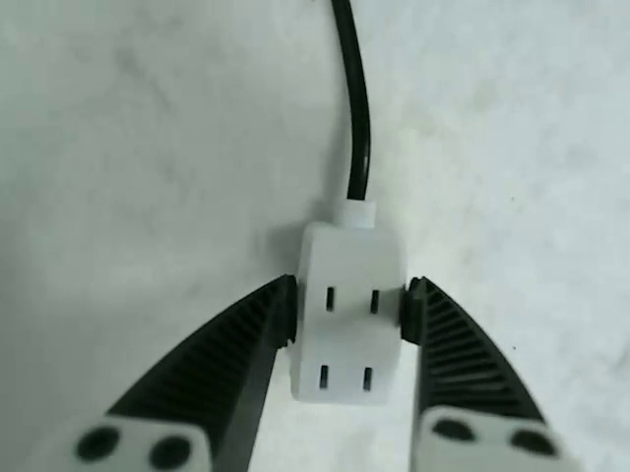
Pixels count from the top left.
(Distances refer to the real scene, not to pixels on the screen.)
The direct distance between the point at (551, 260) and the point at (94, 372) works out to 152 millimetres.
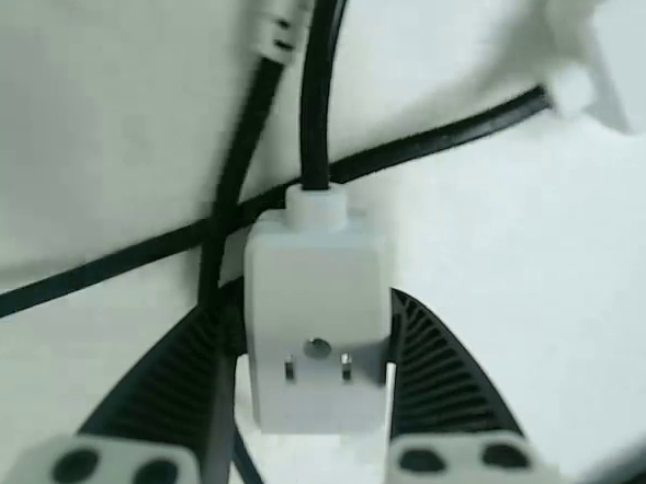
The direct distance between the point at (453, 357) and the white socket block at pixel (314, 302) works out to 29 millimetres.
